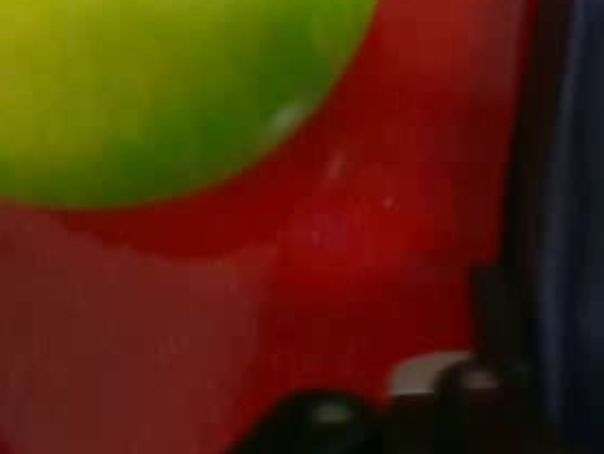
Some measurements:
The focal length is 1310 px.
How much more remote from the camera is the surface at (127,380) than the surface at (264,57)? Measure in cm. 4.7
What's the depth of the surface at (22,448) in this frame? Measure in cm. 22.0
Let me know the depth of the surface at (428,88). Measure in cm. 22.2
Work out how far the surface at (14,114) is from the camera's viewpoint. Measure in cm. 17.1
what depth is the surface at (243,103) at
Measure in cm. 17.8
